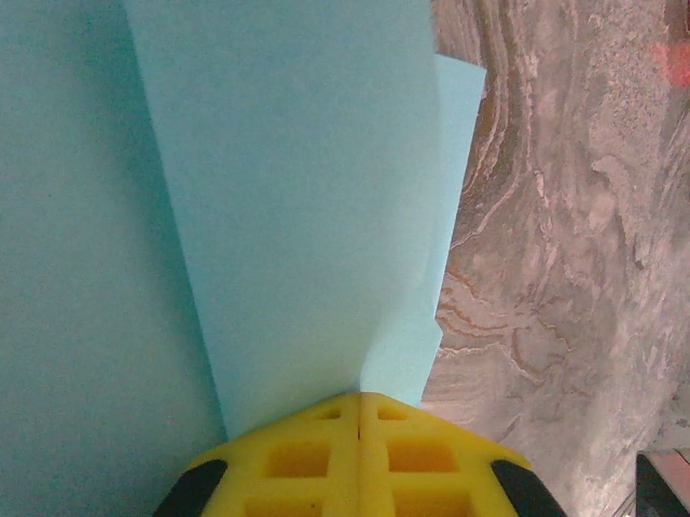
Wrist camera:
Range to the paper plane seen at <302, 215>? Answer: Looks like 0.069 m.
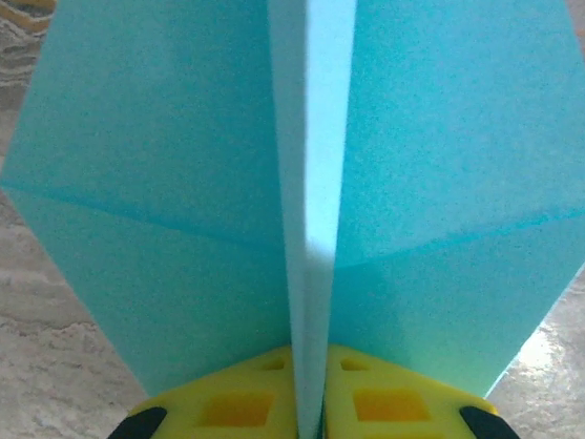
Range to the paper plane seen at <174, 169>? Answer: Looks like 0.084 m.
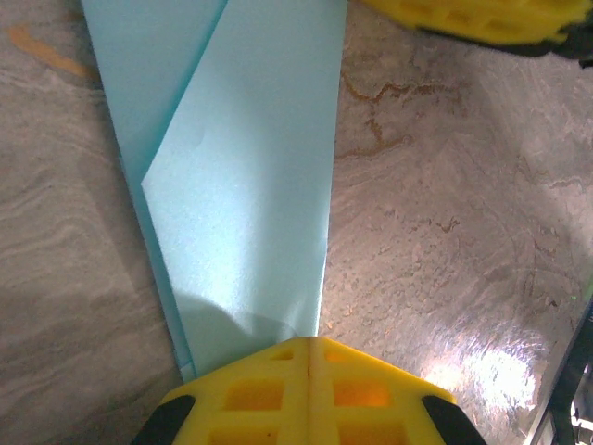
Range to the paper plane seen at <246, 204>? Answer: Looks like 0.080 m.
